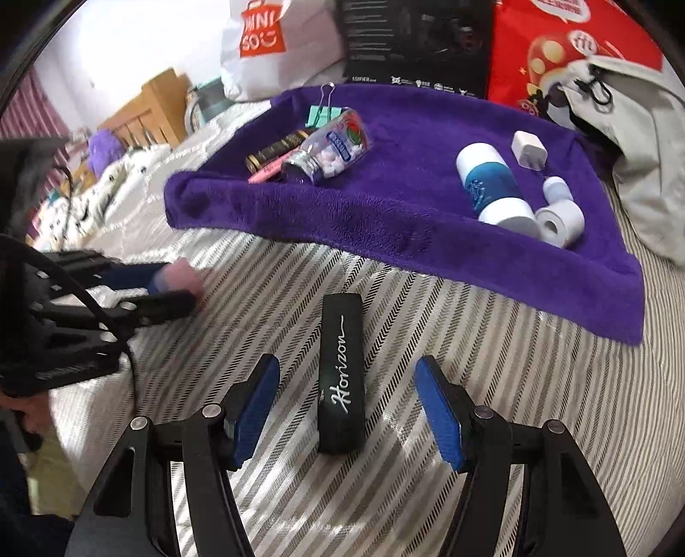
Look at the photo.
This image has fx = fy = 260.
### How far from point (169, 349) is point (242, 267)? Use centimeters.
It's about 7.6 cm.

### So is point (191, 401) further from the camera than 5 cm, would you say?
Yes.

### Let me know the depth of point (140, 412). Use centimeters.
It's roughly 12.0 cm from the lens.

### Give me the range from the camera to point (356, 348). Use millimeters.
The depth is 121 mm.

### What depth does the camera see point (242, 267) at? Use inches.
Around 6.6 in.

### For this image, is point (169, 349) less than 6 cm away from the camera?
No.

